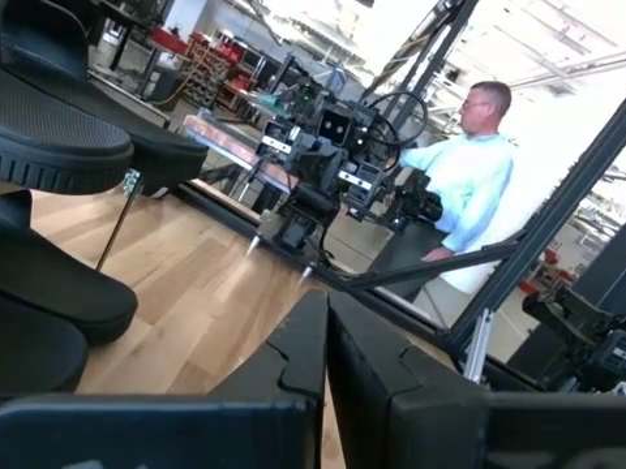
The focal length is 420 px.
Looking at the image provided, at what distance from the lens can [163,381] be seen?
1.119 feet

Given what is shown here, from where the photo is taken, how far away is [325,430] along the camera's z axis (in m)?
0.40

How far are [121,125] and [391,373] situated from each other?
277 mm

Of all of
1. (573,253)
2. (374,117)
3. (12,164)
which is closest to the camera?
(12,164)

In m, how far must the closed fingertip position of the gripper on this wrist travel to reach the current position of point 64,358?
0.25

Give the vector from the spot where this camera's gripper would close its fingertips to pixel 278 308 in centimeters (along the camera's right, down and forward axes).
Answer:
(-5.3, 8.1, 46.6)

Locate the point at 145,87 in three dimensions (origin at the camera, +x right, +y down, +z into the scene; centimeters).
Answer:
(-212.2, -185.5, 524.6)

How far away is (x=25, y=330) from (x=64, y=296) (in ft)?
0.16

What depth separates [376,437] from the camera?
6.6 centimetres

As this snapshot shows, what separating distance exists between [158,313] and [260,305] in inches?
6.38

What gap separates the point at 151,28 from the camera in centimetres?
501.6

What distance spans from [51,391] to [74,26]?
0.871 feet

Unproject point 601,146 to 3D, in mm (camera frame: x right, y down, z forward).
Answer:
(453, -138, 679)

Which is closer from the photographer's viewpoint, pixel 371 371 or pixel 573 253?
pixel 371 371

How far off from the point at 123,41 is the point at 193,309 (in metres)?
5.74

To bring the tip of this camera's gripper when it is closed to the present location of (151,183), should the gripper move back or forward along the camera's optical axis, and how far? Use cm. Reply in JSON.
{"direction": "forward", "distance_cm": 18.4}

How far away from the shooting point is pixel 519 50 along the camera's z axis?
4.27 meters

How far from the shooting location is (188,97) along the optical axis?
5182mm

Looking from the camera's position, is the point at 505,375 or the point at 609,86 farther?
the point at 609,86

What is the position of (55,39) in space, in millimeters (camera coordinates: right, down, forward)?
(-197, -149, 313)

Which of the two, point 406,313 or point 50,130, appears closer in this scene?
point 50,130

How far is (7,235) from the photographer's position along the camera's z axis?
345 mm

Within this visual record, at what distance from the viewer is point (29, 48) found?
30.6 centimetres

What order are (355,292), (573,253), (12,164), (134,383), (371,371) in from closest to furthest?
(371,371) → (12,164) → (134,383) → (355,292) → (573,253)

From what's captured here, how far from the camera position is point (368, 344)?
0.244 feet

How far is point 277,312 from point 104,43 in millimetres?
5826

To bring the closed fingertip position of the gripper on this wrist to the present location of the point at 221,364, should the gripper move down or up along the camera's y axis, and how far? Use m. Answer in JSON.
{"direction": "down", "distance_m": 0.105}
